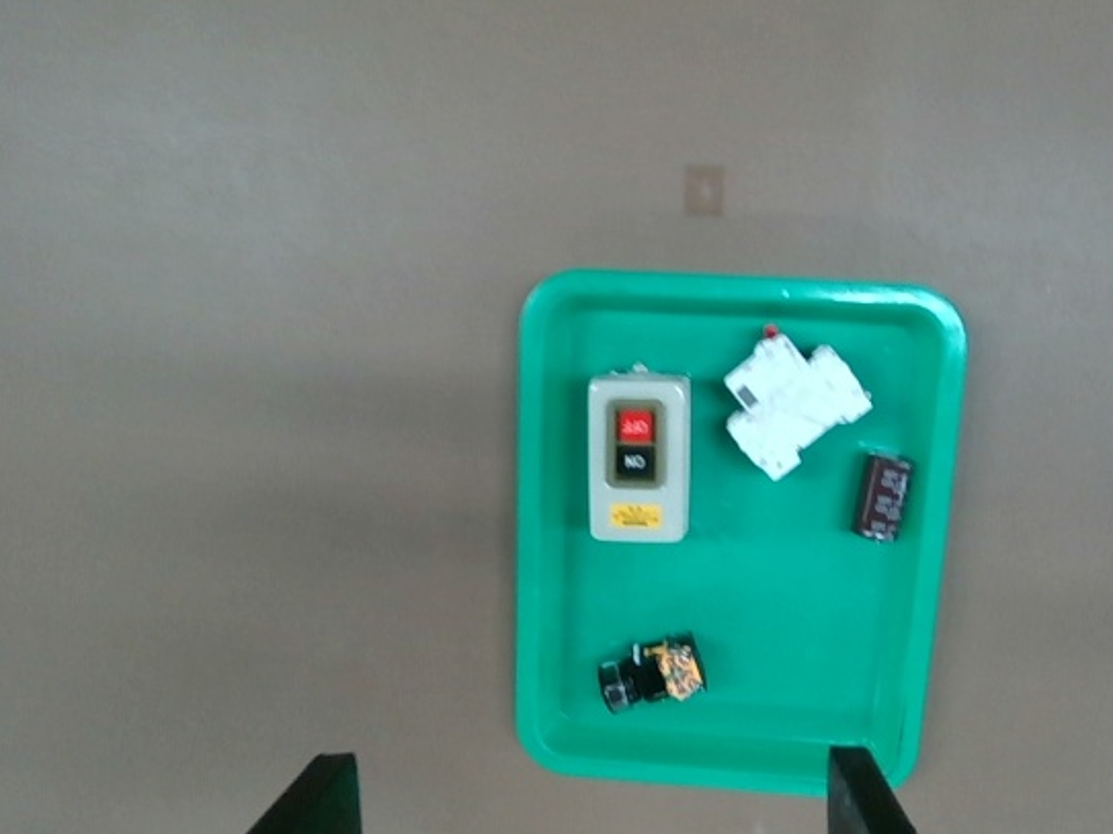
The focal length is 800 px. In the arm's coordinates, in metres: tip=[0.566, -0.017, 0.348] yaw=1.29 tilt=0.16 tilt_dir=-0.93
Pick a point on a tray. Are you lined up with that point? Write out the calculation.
Tray: pixel (812, 615)
Where the gripper would land: (680, 461)
Gap right in the image ≈ 0.082 m
Gap up in the image ≈ -0.112 m
Image right, in the arm's axes = (cos(yaw), sin(yaw)) = (cos(1.29), sin(1.29)) = (0.277, 0.961)
Image up, in the arm's axes = (-sin(yaw), cos(yaw)) = (-0.961, 0.277)
Move = gap right × image right + gap up × image up = 0.082 × (0.277, 0.961) + (-0.112) × (-0.961, 0.277) = (0.130, 0.048) m
New position = tip + move = (0.566, -0.017) + (0.130, 0.048) = (0.696, 0.031) m
Length of the move = √(0.130² + 0.048²) = 0.139 m
Lined up (within 0.02 m)? 0.139 ≥ 0.02, so no
